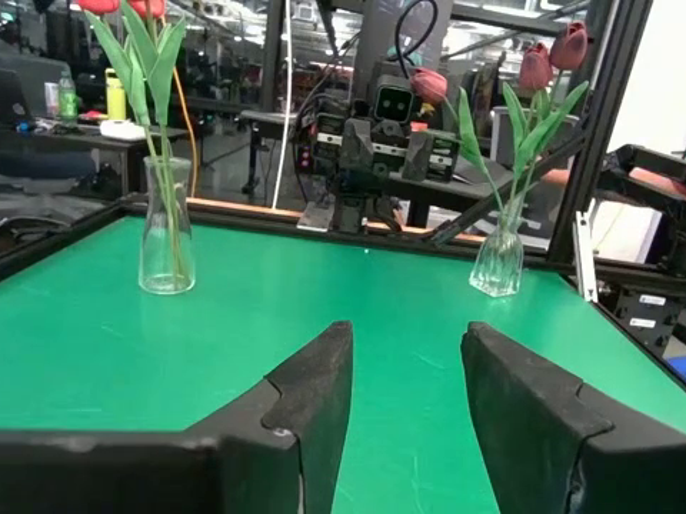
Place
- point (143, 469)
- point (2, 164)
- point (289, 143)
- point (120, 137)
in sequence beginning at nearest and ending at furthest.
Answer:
point (143, 469) → point (289, 143) → point (120, 137) → point (2, 164)

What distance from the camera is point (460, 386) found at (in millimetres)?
438

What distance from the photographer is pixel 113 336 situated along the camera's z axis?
444 mm

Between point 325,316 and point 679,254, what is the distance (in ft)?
2.269

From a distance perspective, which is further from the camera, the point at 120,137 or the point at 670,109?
the point at 670,109

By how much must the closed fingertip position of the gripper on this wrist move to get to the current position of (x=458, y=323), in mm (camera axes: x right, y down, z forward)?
(126, 62, 455)

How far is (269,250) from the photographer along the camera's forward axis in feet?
2.341

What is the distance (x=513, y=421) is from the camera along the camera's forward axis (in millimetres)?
77

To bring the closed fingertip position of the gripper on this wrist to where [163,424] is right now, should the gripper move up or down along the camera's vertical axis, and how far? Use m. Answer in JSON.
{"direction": "down", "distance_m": 0.103}

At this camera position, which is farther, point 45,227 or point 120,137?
point 120,137

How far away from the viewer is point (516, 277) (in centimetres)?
64.6

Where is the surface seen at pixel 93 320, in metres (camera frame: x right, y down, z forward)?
(-0.245, 0.063, 0.467)

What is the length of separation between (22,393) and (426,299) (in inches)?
17.46

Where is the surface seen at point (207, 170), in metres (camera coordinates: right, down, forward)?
(-1.020, -0.656, 3.579)

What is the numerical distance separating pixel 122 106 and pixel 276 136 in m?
1.354

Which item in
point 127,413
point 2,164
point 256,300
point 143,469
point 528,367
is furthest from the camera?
point 2,164

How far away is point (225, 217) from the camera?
0.804m

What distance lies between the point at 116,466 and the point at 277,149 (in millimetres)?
1502

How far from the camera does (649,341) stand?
81.8 centimetres

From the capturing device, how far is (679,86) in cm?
295.6

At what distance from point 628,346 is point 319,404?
62.7 centimetres

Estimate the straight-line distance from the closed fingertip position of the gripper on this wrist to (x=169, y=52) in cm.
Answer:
41.0

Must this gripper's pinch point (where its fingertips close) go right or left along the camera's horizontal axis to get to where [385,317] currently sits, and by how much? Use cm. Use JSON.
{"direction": "right", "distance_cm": 3.5}

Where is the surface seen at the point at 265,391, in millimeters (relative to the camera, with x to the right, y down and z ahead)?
(-12, 20, 70)

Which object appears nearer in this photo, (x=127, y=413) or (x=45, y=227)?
(x=127, y=413)

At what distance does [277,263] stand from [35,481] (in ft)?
2.085

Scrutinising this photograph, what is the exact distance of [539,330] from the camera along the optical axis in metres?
0.576
